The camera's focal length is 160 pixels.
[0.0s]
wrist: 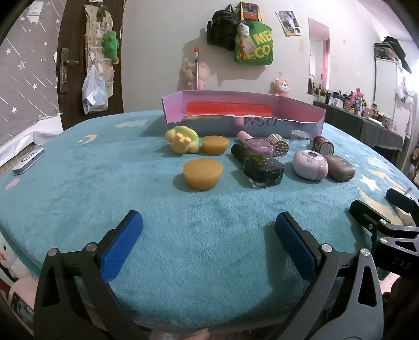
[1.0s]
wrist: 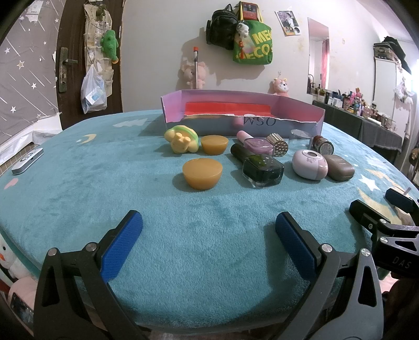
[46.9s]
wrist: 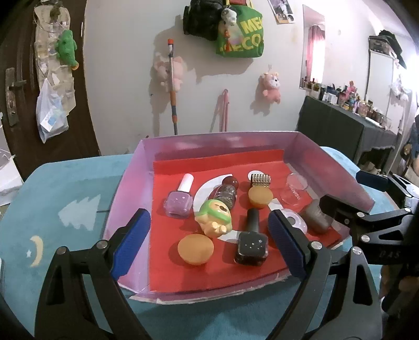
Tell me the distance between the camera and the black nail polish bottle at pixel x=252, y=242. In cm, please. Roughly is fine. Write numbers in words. sixteen centimetres
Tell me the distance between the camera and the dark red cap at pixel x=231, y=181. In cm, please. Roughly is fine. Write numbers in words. twenty-four centimetres
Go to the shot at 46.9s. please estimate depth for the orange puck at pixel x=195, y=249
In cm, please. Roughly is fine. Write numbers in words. fifteen centimetres
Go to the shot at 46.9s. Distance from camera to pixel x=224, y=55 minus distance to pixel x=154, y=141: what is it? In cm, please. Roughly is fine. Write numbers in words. fifty-nine centimetres
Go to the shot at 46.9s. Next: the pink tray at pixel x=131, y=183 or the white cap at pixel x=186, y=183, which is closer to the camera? the pink tray
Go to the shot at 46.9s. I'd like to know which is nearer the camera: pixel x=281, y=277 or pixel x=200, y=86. pixel x=281, y=277
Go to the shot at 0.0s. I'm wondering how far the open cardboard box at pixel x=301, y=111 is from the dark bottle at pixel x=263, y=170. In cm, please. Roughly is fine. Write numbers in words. thirty-one centimetres
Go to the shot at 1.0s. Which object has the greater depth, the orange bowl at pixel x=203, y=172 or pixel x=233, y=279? the orange bowl at pixel x=203, y=172
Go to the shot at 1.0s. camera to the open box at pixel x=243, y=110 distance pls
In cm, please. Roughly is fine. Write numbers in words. forty-five centimetres
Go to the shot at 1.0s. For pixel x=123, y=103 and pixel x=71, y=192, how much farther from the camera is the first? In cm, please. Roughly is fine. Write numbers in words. one hundred fourteen centimetres
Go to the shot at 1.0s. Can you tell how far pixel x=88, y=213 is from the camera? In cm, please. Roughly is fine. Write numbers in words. eleven centimetres
